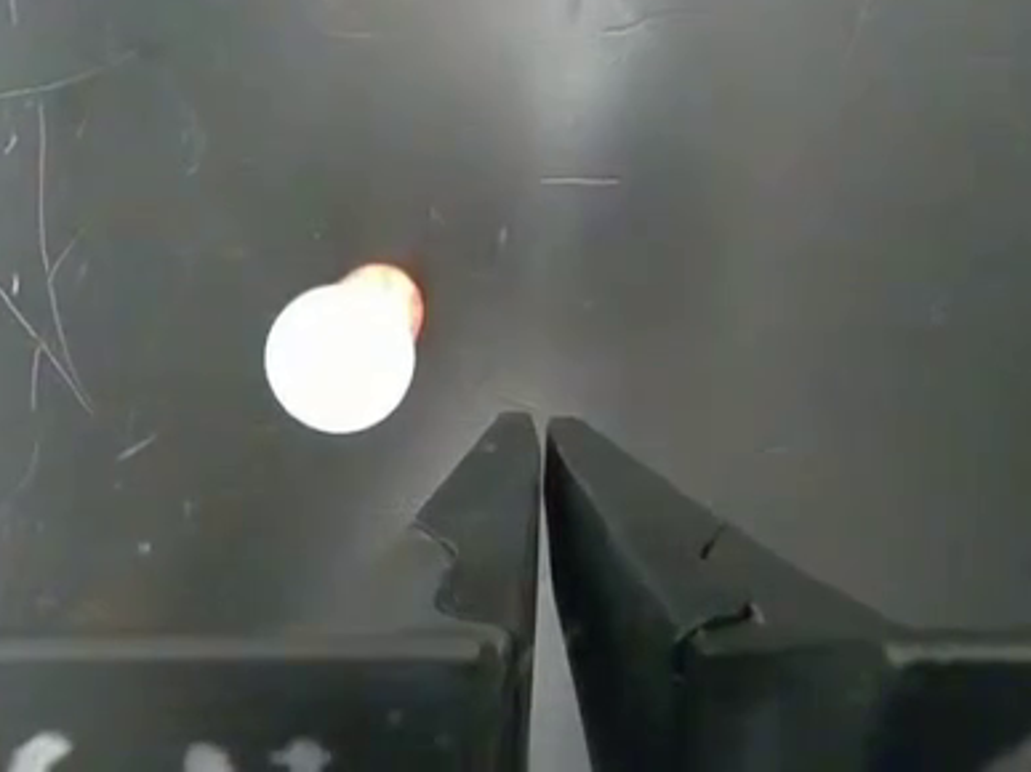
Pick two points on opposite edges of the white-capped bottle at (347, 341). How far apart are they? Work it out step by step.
True span ≈ 2.8 cm
Edge pixels: (322, 286), (382, 419)
Span in the image = sqrt((382 - 322)^2 + (419 - 286)^2) = 146 px
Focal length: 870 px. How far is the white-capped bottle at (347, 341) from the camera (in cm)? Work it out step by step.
Depth = focal length * true span / span in the image = 870 * 2.8 / 146 = 16.7 cm
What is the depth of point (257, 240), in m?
0.22
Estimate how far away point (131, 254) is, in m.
0.22
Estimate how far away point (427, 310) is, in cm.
22.1
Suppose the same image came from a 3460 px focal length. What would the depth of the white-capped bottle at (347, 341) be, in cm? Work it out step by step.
Depth = focal length * true span / span in the image = 3460 * 2.8 / 146 = 66.4 cm
